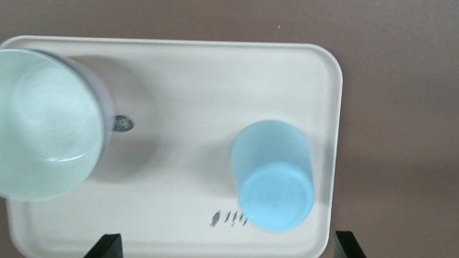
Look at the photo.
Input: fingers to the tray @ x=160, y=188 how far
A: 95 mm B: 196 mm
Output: B: 196 mm
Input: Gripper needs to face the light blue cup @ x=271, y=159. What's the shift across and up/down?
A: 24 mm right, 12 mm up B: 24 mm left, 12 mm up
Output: A: 24 mm right, 12 mm up
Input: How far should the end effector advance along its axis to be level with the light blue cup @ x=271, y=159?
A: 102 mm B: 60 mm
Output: A: 102 mm
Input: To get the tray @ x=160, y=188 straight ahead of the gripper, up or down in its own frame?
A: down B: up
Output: A: down
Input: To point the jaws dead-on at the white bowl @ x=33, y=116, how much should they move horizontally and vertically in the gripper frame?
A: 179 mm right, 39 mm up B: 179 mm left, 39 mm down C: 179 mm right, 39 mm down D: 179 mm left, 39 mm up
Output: D: 179 mm left, 39 mm up
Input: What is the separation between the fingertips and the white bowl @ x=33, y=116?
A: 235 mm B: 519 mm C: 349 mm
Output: A: 235 mm
